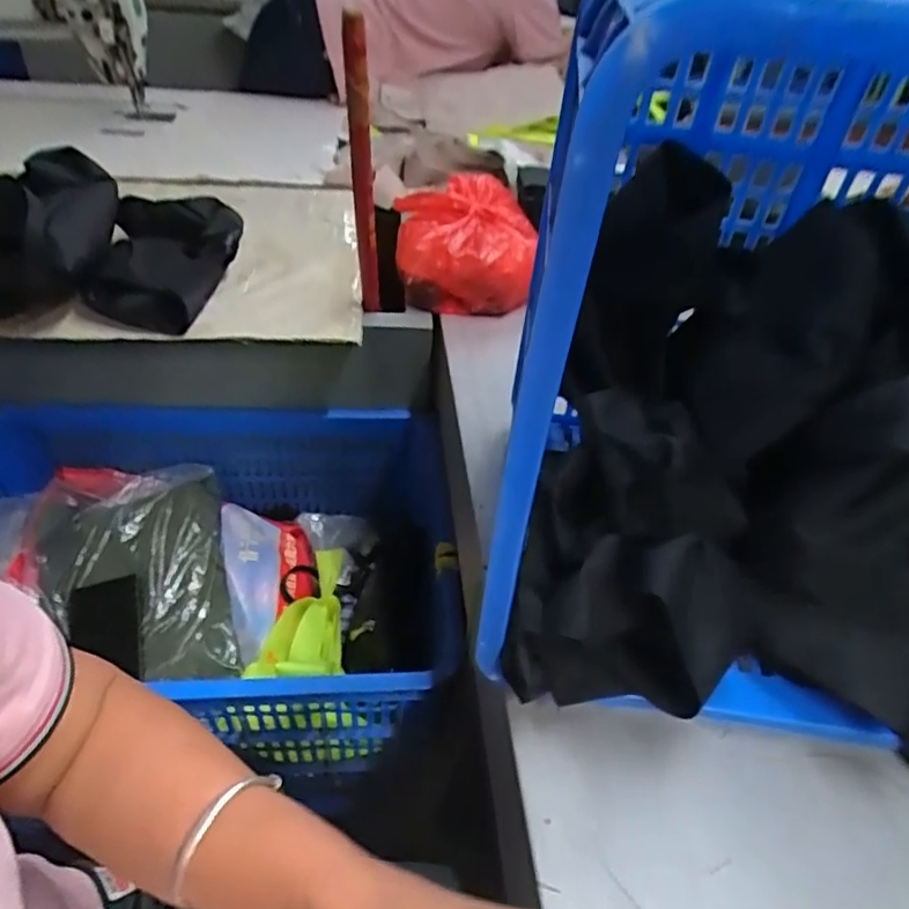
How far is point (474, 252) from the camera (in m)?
0.834
